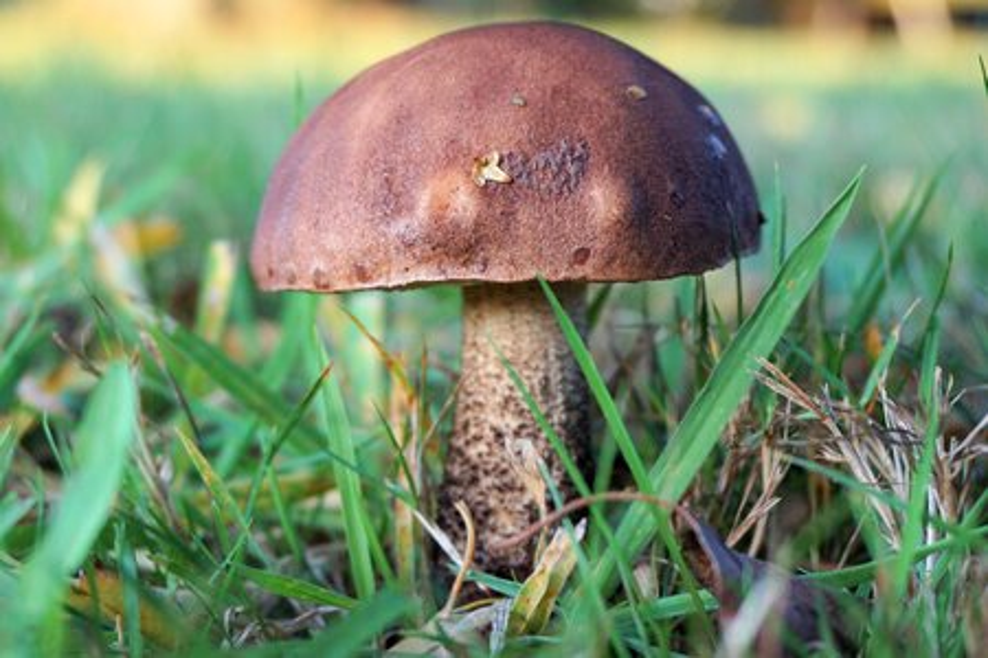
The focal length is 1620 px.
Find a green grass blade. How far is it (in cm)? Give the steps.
Position in the image: (730, 380)
Endpoints: (602, 582), (857, 178)
Span in pixels = sqrt((857 - 602)**2 + (582 - 178)**2) = 478 px
True span ~ 9.1 cm
Distance from the camera = focal length * true span / span in pixels = 1620 * 9.1 / 478 = 30.8 cm
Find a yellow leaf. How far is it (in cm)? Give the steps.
Position in the image: (545, 584)
Endpoints: (517, 634), (582, 520)
Span in pixels = sqrt((582 - 517)**2 + (634 - 520)**2) = 131 px
True span ~ 2.5 cm
Distance from the camera = focal length * true span / span in pixels = 1620 * 2.5 / 131 = 30.9 cm
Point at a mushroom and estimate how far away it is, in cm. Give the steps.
Position in the image: (506, 220)
Endpoints: (440, 523), (576, 27)
Span in pixels = sqrt((576 - 440)**2 + (523 - 27)**2) = 514 px
True span ~ 10.3 cm
Distance from the camera = focal length * true span / span in pixels = 1620 * 10.3 / 514 = 32.5 cm
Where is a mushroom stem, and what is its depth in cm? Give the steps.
Position in the image: (510, 420)
Endpoints: (492, 571), (532, 284)
Span in pixels = sqrt((532 - 492)**2 + (571 - 284)**2) = 290 px
True span ~ 6.6 cm
Distance from the camera = focal length * true span / span in pixels = 1620 * 6.6 / 290 = 36.9 cm
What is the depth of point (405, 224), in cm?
31.6
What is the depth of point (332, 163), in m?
0.33
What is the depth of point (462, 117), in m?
0.32
